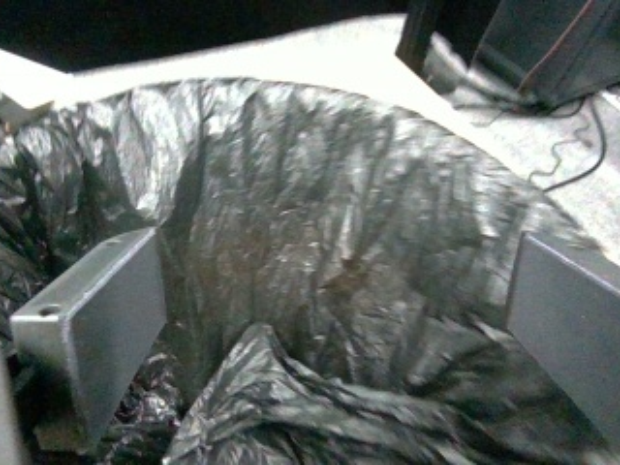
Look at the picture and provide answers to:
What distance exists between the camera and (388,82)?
26.08 inches

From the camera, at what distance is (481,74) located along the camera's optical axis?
1.557 meters

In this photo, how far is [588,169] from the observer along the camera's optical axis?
4.768ft

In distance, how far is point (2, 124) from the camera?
0.338 metres

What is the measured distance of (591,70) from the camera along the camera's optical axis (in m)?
1.494

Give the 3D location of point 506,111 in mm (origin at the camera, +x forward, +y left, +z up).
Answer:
(1600, -734, 453)

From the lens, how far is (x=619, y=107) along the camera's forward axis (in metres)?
1.676

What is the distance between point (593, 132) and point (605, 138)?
0.139 feet

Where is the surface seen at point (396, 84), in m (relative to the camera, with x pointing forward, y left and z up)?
(0.661, -0.134, 0.231)

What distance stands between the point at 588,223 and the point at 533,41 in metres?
0.599

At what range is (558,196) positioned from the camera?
1.370 m

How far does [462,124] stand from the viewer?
61.7cm

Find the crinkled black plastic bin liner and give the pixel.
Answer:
[309, 233]

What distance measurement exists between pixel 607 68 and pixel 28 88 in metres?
1.838
